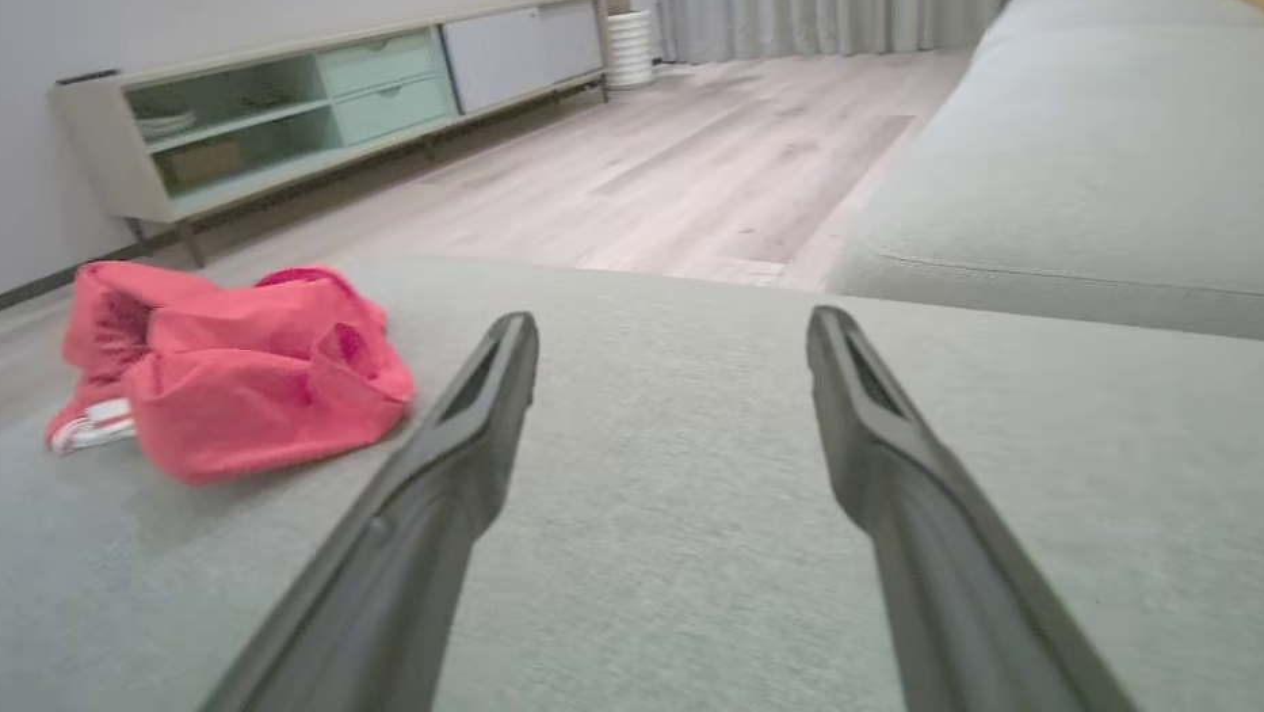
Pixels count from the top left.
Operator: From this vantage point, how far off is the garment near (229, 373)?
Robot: 0.304 meters
